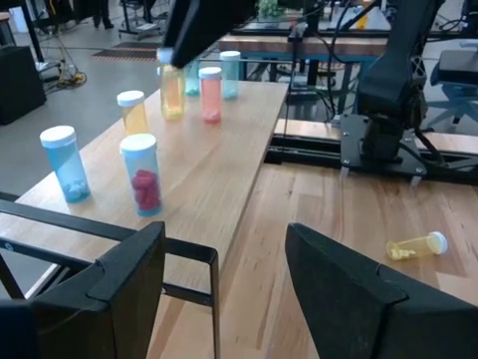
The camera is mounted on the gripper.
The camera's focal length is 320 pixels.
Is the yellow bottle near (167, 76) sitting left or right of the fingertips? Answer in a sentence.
To grasp the yellow bottle near (167, 76), the jaws have to slide left.

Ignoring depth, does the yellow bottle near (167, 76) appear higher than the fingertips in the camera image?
Yes.

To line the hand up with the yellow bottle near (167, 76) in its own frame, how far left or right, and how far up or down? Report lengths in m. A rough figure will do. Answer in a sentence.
To line the gripper up with the yellow bottle near (167, 76) in its own frame, it should move 0.05 m left and 0.04 m up.

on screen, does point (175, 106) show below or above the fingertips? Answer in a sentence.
Point (175, 106) appears above the fingertips in the image.

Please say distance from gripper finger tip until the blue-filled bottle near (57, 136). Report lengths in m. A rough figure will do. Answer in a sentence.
The blue-filled bottle near (57, 136) lies roughly 0.19 m from the fingertips.

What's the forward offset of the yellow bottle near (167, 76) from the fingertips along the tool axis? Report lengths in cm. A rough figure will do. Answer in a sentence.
The approach depth from the fingertips to the yellow bottle near (167, 76) is about 31 cm.

